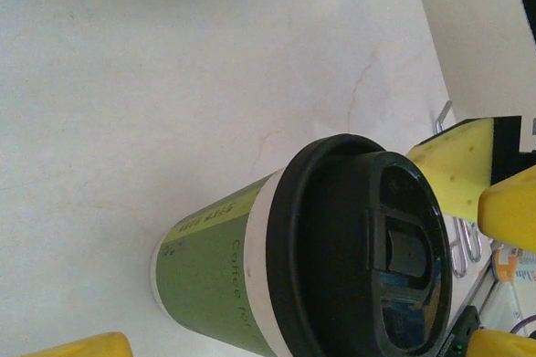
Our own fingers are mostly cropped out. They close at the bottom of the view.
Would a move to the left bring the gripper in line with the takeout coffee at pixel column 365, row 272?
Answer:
No.
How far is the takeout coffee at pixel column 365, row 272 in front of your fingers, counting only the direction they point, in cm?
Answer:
0.9 centimeters.
